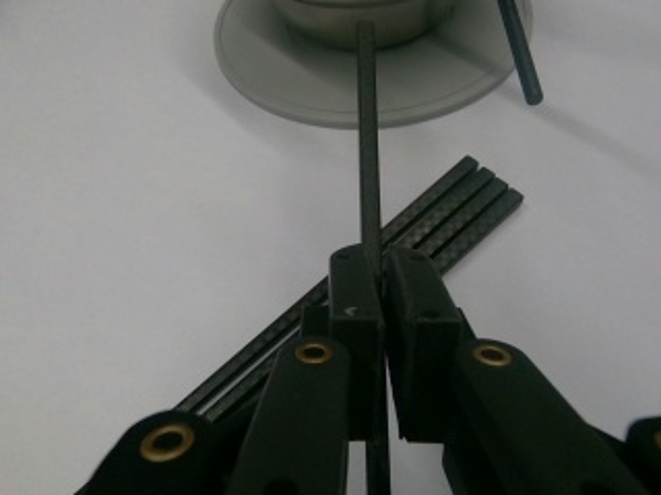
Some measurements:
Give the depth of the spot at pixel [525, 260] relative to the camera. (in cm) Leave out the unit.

15.5

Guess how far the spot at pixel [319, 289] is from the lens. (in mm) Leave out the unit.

151

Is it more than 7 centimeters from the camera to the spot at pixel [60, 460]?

Yep

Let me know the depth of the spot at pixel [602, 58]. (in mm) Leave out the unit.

203

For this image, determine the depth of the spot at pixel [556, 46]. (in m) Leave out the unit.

0.210

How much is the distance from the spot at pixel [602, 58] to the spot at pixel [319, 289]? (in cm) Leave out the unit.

17.1

